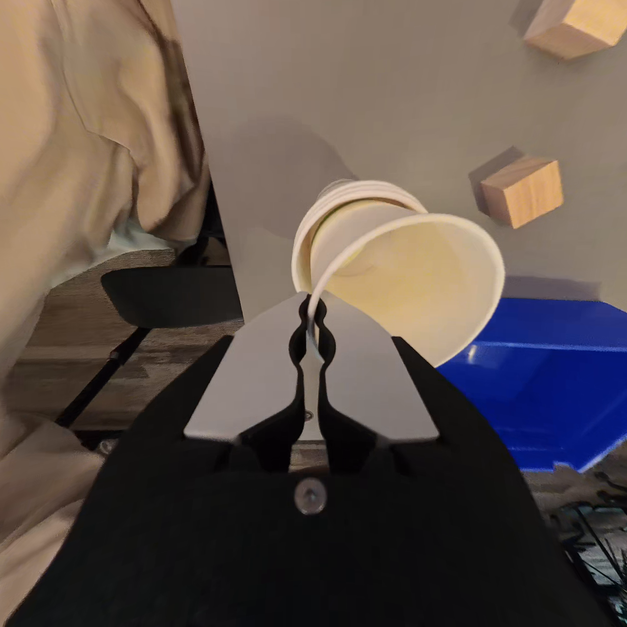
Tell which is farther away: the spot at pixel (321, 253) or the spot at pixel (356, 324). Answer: Of the spot at pixel (321, 253) and the spot at pixel (356, 324), the more remote from the camera is the spot at pixel (321, 253).
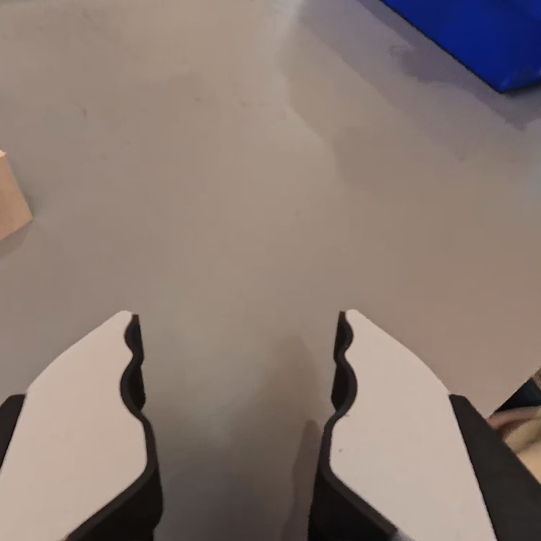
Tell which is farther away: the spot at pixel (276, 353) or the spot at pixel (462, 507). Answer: Of the spot at pixel (276, 353) and the spot at pixel (462, 507), the more remote from the camera is the spot at pixel (276, 353).
